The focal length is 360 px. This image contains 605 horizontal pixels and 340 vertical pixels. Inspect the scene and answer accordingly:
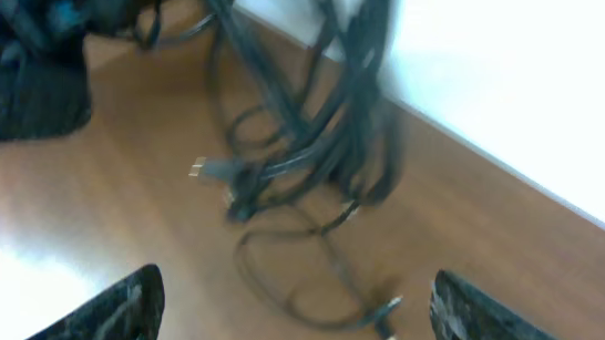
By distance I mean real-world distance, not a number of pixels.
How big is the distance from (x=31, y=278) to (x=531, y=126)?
0.730 m

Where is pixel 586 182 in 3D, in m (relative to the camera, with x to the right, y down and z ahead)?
(0.341, 0.015, 0.430)

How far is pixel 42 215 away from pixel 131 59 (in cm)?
42.9

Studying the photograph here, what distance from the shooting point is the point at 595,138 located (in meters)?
0.389

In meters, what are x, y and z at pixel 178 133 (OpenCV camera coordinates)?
(-0.232, -0.069, 0.671)

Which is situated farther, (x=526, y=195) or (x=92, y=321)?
(x=526, y=195)

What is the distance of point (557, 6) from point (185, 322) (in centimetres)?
54.0

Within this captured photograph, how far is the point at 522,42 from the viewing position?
38.8cm

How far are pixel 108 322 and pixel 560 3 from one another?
16.97 inches

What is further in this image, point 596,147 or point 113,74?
point 113,74

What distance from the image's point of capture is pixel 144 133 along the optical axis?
2.254 ft

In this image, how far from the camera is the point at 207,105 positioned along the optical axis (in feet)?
2.307

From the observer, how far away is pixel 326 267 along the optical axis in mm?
470

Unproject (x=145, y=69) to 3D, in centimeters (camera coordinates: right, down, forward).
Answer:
(-36.3, -23.3, 82.0)

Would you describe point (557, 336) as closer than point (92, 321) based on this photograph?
No

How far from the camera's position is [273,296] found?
46.0 centimetres

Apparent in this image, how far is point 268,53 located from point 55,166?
0.475m

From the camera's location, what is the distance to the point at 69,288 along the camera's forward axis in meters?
0.516

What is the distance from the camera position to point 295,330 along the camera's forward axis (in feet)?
1.413

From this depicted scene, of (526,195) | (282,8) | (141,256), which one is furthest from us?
(282,8)

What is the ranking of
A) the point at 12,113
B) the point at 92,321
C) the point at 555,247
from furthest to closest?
the point at 555,247 → the point at 12,113 → the point at 92,321

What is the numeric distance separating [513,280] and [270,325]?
0.290 metres

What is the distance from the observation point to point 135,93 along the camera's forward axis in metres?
0.769
